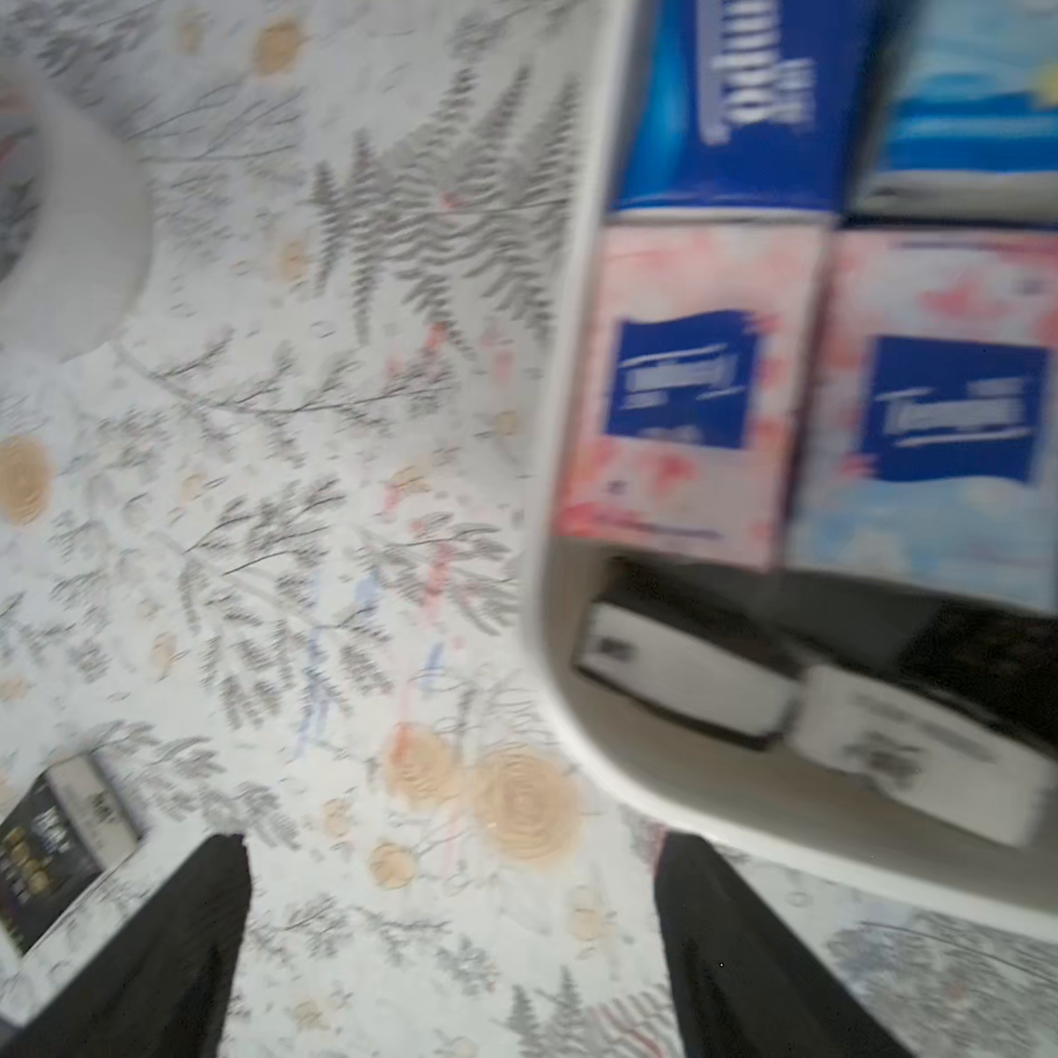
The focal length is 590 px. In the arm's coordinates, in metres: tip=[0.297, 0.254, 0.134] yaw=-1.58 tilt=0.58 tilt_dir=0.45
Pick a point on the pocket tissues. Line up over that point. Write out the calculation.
Pocket tissues: at (962, 402)
Where the gripper would land: (549, 698)
Offset right in the picture: about 0.093 m
Offset up in the picture: about 0.077 m
Picture right, in the arm's axes = (cos(yaw), sin(yaw)) = (cos(-1.58), sin(-1.58)) = (-0.009, -1.000)
Picture up, in the arm's axes = (-sin(yaw), cos(yaw)) = (1.000, -0.009)
Move = offset right * picture right + offset up * picture up = 0.093 * (-0.009, -1.000) + 0.077 * (1.000, -0.009) = (0.076, -0.094) m
Goal = tip + move = (0.297, 0.254) + (0.076, -0.094) = (0.373, 0.160) m
Length of the move = sqrt(0.076^2 + (-0.094)^2) = 0.121 m
Lined up before the move (within 0.02 m)? 0.121 >= 0.02, so no
